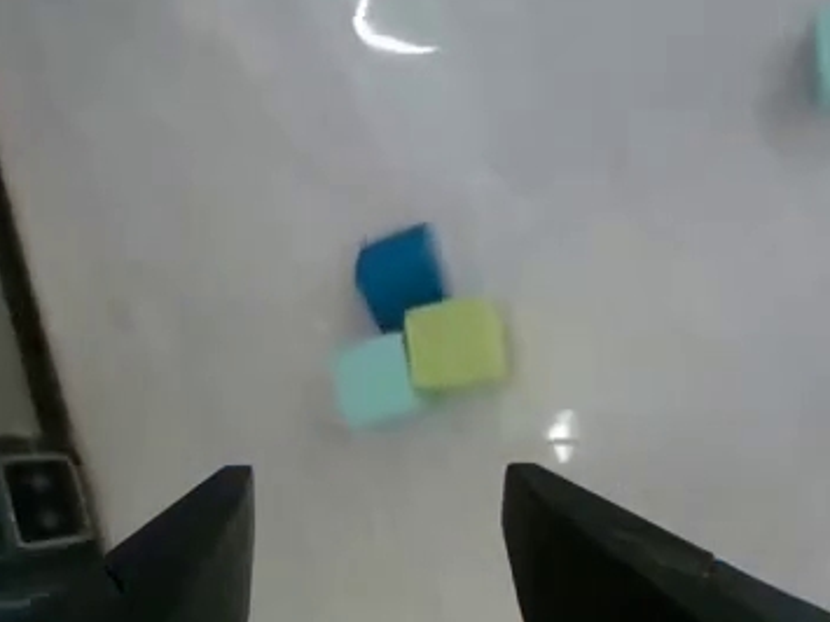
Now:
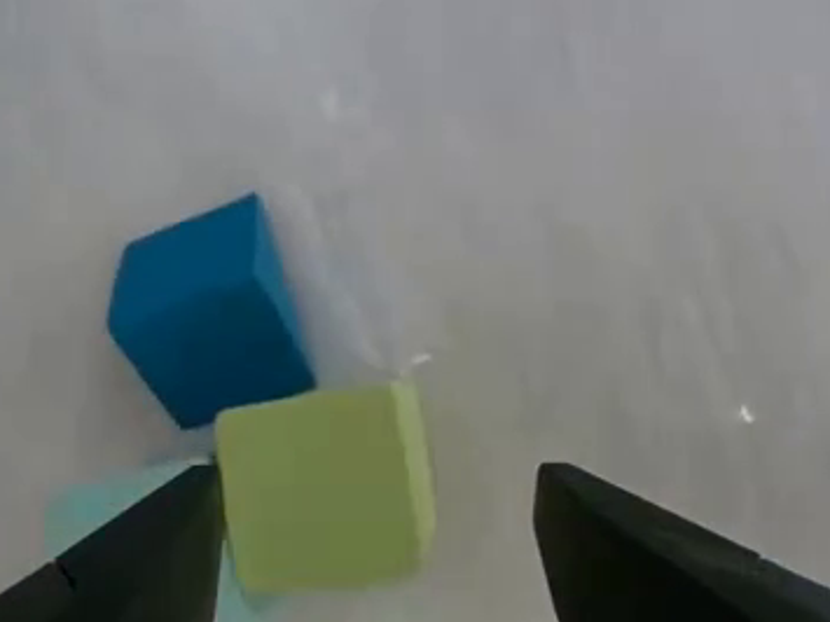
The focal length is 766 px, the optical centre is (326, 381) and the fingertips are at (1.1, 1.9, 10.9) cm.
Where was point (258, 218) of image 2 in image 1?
[425, 234]
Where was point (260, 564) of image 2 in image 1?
[424, 374]
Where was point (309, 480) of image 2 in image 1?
[449, 333]
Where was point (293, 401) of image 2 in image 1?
[440, 305]
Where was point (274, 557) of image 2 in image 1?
[434, 365]
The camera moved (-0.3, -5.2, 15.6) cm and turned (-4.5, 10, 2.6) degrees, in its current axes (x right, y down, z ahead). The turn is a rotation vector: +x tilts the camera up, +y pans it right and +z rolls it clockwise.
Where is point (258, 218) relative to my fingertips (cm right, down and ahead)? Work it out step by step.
Match in image 1: (425, 234)
Lens distortion: small
Corrected for the turn = (425, 234) rotated by (4.5, -10, -2.6) degrees = (283, 170)
Shift in y = 170 - 218 = -48 px
Pixels from centre = 170 - 381 = -211 px
Depth = (focal length · move down - pixels from centre · move ahead) / shift = (766 · (-5.2) - (-211) · 15.6) / (-48) = (-3983.2 - (-3291.6)) / (-48) = -691.6 / (-48) = 14.4 cm
Right of the camera = (x - centre x) · depth / focal length = (258 - 326) · 14.4 / 766 = -1.3 cm
Down from the camera = (y - centre y) · depth / focal length = (218 - 381) · 14.4 / 766 = -3.1 cm
Offset = (right, down, depth) - fingertips = (-1.3, -3.1, 14.4) - (1.1, 1.9, 10.9) = (-2.4, -5.0, 3.5) cm
Between the fingers? no
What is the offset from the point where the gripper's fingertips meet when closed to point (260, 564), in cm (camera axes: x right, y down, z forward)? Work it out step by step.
Match in image 1: (424, 374)
Lens distortion: small
Corrected for the turn = (424, 374) rotated by (4.5, -10, -2.6) degrees = (288, 312)
Shift in y = 312 - 564 = -252 px
Pixels from centre = 312 - 381 = -69 px
Depth = (focal length · move down - pixels from centre · move ahead) / shift = (766 · (-5.2) - (-69) · 15.6) / (-252) = (-3983.2 - (-1076.4)) / (-252) = -2906.8 / (-252) = 11.5 cm
Right of the camera = (x - centre x) · depth / focal length = (260 - 326) · 11.5 / 766 = -1.0 cm
Down from the camera = (y - centre y) · depth / focal length = (564 - 381) · 11.5 / 766 = 2.7 cm
Offset = (right, down, depth) - fingertips = (-1.0, 2.7, 11.5) - (1.1, 1.9, 10.9) = (-2.1, 0.8, 0.6) cm
Between the fingers? maybe
